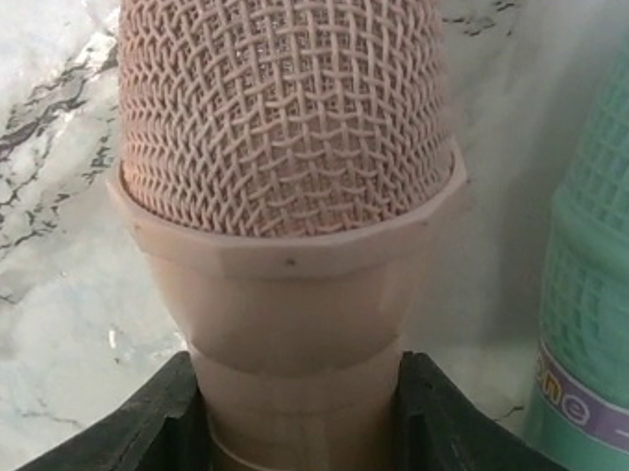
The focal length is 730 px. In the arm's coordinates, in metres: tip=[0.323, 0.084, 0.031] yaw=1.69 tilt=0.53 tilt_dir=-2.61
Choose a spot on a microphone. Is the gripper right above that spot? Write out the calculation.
Microphone: pixel (287, 180)
Spot straight below the gripper: (306, 371)
Gap right in the picture ≈ 0.012 m, ignoring height (the point only appears left of the landing spot because of the viewpoint)
Gap up in the picture ≈ 0.054 m
Picture right, in the arm's axes = (cos(yaw), sin(yaw)) = (cos(1.69), sin(1.69)) = (-0.119, 0.993)
Picture up, in the arm's axes = (-sin(yaw), cos(yaw)) = (-0.993, -0.119)
Move = gap right × picture right + gap up × picture up = 0.012 × (-0.119, 0.993) + 0.054 × (-0.993, -0.119) = (-0.055, 0.005) m
New position = tip + move = (0.323, 0.084) + (-0.055, 0.005) = (0.268, 0.089) m
Length of the move = √((-0.055)² + 0.005²) = 0.055 m
Lined up (within 0.02 m)? 0.055 ≥ 0.02, so no
